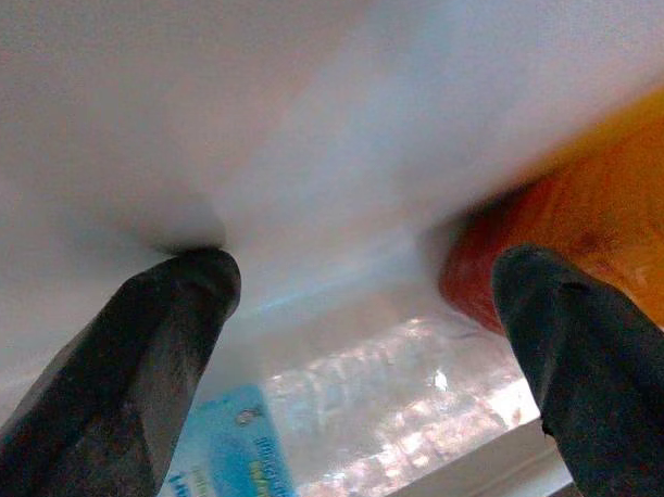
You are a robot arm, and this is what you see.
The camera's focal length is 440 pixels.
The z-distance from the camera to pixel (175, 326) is 7.0 centimetres.
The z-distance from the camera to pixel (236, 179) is 7.7 centimetres.
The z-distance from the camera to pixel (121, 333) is 6.4 centimetres.
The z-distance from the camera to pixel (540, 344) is 7.8 centimetres.
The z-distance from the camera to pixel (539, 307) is 8.1 centimetres.
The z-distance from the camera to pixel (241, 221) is 8.6 centimetres.
